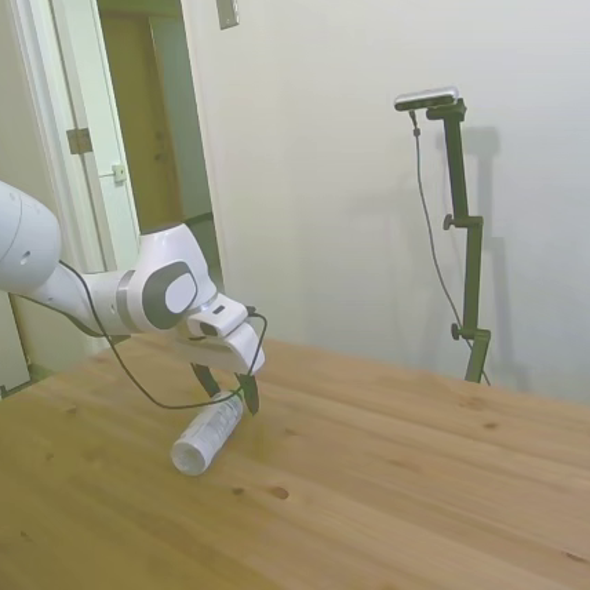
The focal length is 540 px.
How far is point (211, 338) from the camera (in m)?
0.838
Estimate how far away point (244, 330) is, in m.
0.832
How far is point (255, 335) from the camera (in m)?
0.838
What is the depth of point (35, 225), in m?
0.567
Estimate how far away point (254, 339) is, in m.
0.835
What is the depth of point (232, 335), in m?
0.821
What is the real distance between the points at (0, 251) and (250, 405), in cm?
50.0
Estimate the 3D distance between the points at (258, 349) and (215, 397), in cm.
17.9
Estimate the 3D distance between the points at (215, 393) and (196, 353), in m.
0.099
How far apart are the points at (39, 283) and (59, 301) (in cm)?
14.6
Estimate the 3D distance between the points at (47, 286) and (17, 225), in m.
0.172
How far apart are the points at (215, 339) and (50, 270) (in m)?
0.308
